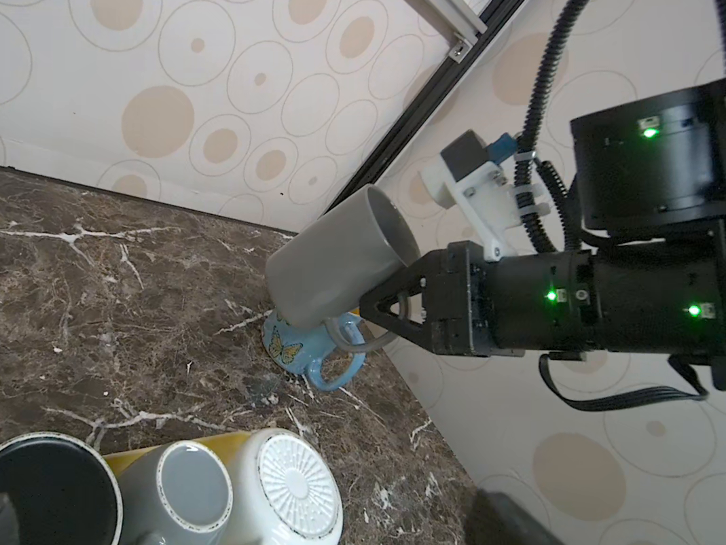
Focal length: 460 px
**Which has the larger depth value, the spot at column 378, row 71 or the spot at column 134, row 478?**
I think the spot at column 378, row 71.

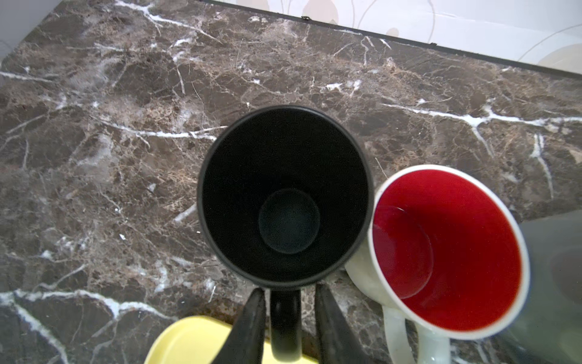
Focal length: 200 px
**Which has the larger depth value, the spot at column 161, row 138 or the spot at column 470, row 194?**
I think the spot at column 161, row 138.

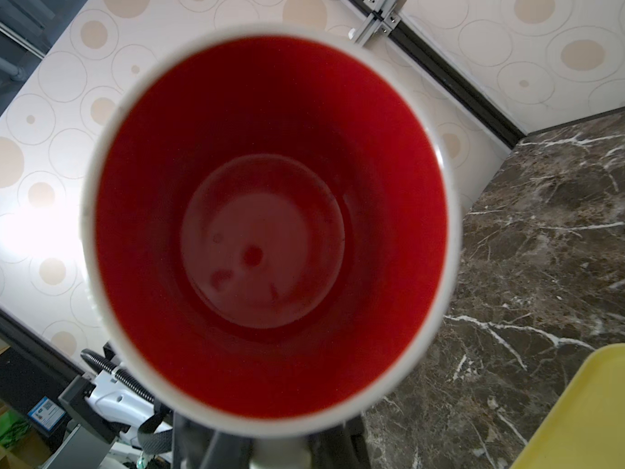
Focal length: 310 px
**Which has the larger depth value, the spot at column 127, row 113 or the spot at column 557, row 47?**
I think the spot at column 557, row 47.

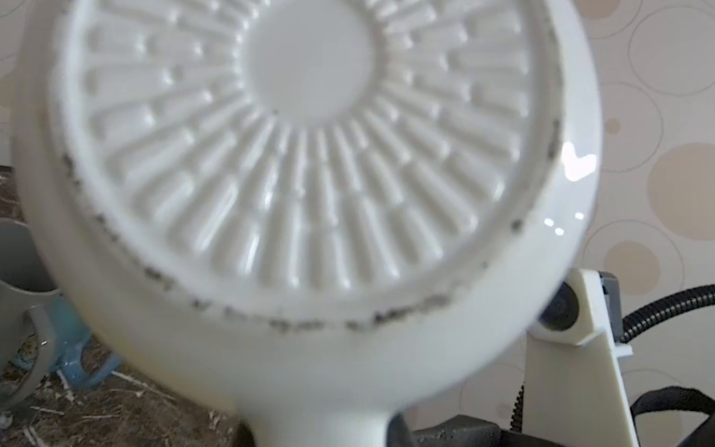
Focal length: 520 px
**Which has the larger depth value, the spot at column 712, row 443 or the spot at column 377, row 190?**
I think the spot at column 712, row 443.

